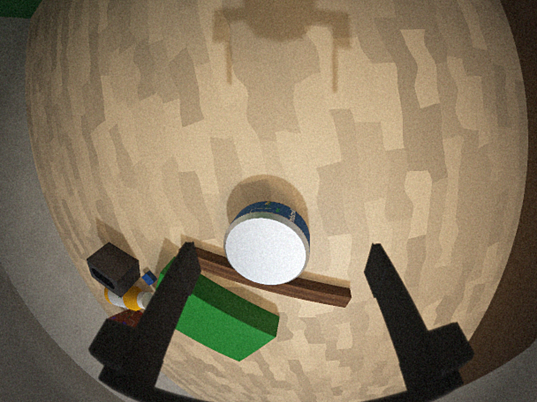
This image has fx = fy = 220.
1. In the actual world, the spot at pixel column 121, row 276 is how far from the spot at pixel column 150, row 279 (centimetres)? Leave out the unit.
4.9
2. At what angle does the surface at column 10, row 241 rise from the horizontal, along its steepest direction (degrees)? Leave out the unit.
90
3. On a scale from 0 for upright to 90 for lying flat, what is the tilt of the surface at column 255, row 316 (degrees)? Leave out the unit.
0
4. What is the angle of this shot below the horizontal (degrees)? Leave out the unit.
66
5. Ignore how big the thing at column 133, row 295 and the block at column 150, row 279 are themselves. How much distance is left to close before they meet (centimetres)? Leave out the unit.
1.6
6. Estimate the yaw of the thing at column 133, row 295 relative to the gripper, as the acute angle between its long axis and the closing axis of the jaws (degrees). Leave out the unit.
11
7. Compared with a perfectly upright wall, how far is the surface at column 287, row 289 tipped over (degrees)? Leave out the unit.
89
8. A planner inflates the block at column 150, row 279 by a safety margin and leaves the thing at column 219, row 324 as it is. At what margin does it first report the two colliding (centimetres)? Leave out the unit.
1.5
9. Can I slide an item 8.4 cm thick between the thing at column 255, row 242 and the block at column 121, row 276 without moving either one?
Yes.
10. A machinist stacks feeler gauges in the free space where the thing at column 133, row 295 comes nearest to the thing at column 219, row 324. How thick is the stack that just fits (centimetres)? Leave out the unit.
0.8
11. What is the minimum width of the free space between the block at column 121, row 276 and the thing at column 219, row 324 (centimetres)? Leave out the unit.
4.6
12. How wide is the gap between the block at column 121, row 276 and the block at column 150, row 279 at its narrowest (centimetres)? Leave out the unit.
1.0
